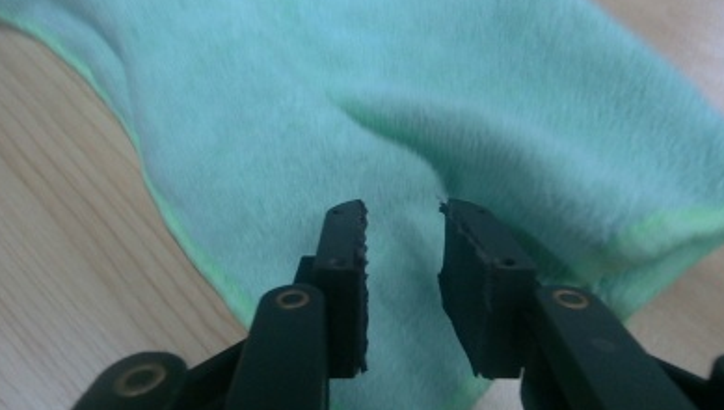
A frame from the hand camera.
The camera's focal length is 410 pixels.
Relative to the camera, the spot at pixel 17,269 sits at a depth of 13.3cm.
Looking through the camera, the spot at pixel 600,226 is about 9.7cm away.
The spot at pixel 339,136 sits 13.8cm from the camera.
From the viewpoint of this photo, the spot at pixel 274,75 is 15.7cm away.
In the depth comparison of the spot at pixel 421,122 and the spot at pixel 421,297, the closer one is the spot at pixel 421,297.
